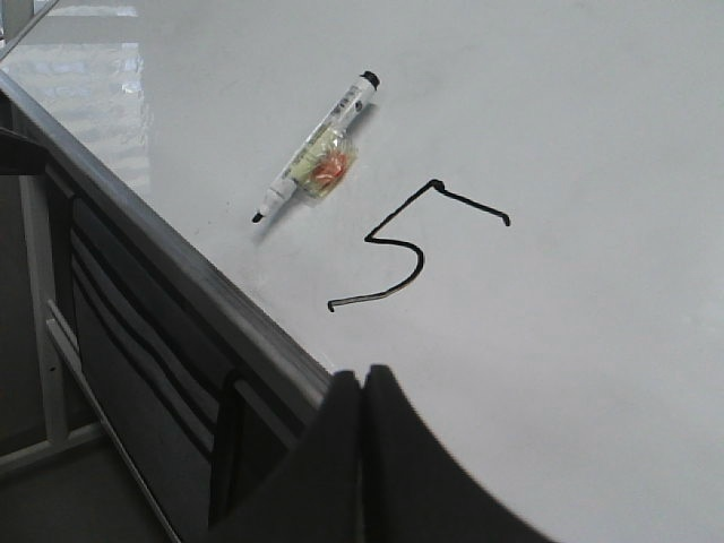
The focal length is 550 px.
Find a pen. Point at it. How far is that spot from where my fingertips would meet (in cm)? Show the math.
Where the fingertips would meet: pixel (369, 410), depth ≈ 11.7 cm
Pen: pixel (298, 174), depth ≈ 37.7 cm
Ahead = object depth - fingertip depth = 37.7 - 11.7 = 26.0 cm
Right of the fingertips ≈ -4.7 cm
Down from the fingertips ≈ -9.0 cm
Straight-line distance = sqrt(ahead^2 + right^2 + down^2) = sqrt(26.0^2 + (-4.7)^2 + (-9.0)^2) = 27.9 cm
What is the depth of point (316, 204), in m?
0.389
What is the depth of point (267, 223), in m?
0.400
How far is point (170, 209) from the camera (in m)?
0.456
